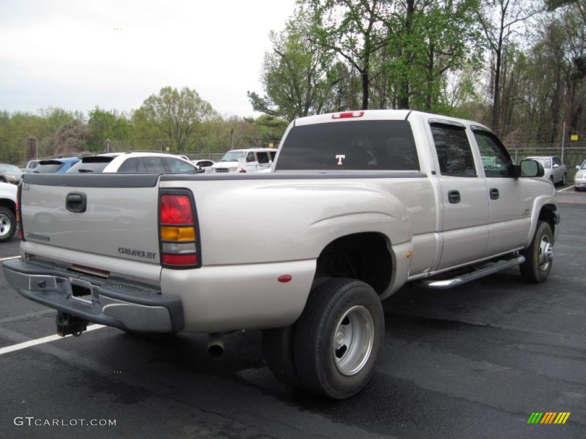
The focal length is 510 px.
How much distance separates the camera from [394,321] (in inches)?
206

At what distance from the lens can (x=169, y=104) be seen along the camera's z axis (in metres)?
62.7

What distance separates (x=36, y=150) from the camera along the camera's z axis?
45562mm

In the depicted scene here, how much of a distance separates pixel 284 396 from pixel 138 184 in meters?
1.74

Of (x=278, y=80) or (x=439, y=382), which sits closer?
(x=439, y=382)

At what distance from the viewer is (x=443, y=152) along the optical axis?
4781 millimetres

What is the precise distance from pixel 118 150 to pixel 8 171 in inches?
1382

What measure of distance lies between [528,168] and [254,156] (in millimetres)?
19446

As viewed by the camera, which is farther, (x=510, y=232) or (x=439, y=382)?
(x=510, y=232)

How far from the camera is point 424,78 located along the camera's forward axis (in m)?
23.8

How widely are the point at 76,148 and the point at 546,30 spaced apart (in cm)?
4275

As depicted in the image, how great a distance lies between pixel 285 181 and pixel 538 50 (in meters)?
43.7

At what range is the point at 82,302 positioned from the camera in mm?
3223

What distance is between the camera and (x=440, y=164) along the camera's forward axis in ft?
15.1

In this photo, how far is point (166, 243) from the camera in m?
2.79

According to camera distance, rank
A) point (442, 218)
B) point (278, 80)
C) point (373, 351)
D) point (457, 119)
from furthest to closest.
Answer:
point (278, 80)
point (457, 119)
point (442, 218)
point (373, 351)

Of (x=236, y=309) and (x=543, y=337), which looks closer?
(x=236, y=309)

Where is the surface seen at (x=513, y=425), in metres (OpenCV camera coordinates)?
(1.33, 1.25, 3.12)

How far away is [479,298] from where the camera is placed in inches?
240

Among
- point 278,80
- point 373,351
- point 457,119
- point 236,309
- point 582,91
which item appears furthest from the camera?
point 278,80

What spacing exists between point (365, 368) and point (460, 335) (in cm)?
165

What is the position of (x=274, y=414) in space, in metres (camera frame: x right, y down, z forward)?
(-0.12, 1.24, 3.26)

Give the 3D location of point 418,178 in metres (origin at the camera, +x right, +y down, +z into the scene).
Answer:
(1.03, -0.34, 4.23)
